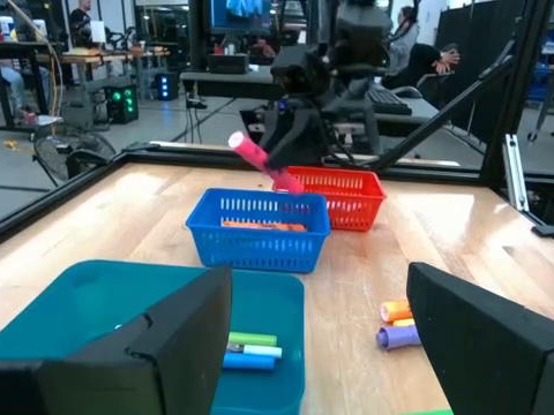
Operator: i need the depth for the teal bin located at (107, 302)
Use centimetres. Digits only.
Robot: 30.7
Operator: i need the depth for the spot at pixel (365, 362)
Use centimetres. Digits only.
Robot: 30.2
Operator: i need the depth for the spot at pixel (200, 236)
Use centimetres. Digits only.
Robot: 39.4
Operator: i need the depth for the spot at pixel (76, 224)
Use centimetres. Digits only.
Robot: 49.9
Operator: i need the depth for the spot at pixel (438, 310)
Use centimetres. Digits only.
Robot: 8.8
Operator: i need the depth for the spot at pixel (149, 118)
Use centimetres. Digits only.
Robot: 401.5
